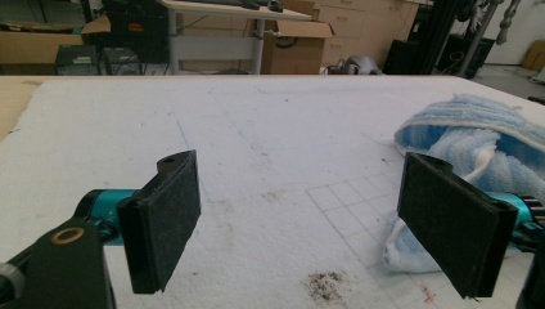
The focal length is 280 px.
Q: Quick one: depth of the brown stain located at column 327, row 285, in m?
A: approximately 0.146 m
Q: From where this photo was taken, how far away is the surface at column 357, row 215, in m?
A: approximately 0.195 m
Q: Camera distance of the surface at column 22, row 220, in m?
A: approximately 0.156 m
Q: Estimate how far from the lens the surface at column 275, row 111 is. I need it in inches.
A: approximately 13.2 in
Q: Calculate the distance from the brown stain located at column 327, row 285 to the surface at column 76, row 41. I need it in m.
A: approximately 2.384 m
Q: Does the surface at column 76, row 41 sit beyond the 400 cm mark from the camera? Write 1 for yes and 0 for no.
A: 0
